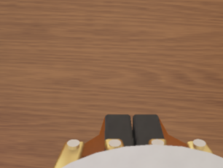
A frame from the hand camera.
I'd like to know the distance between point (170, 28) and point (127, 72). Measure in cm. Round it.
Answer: Straight line: 6cm.
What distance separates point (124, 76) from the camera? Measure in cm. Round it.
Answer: Approximately 27cm.
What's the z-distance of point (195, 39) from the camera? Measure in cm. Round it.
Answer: About 28cm.
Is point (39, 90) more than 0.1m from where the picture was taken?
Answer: yes
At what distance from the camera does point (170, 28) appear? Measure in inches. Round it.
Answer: Close to 11in.
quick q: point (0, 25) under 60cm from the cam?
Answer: yes
